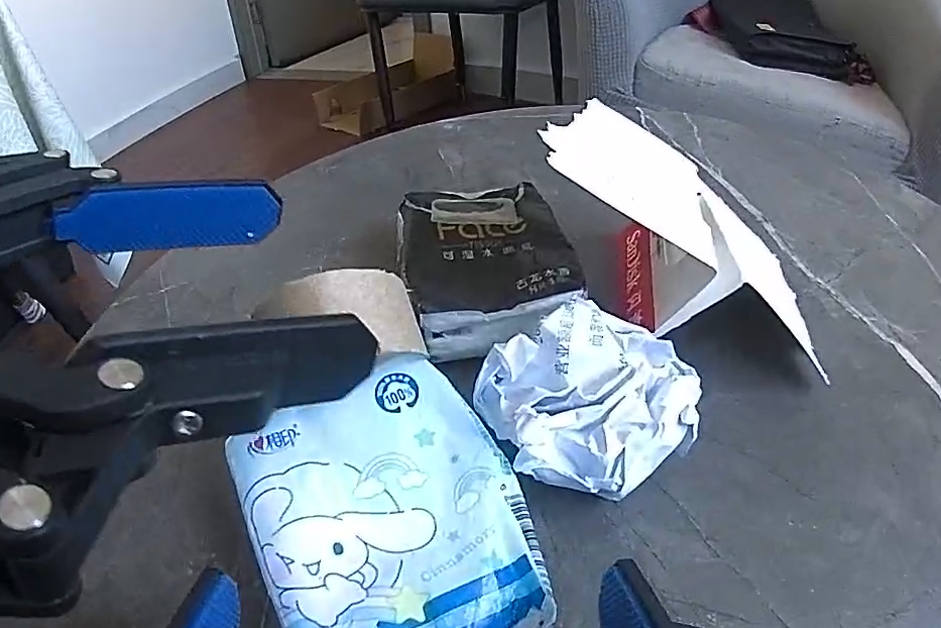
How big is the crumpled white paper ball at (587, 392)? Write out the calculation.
Physical span ≈ 4.6 cm
Edges: (540, 323), (645, 478)
Apparent span = √((645 − 540)² + (478 − 323)²) = 187 px
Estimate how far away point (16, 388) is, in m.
0.075
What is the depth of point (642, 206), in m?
0.156
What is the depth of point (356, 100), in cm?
167.3
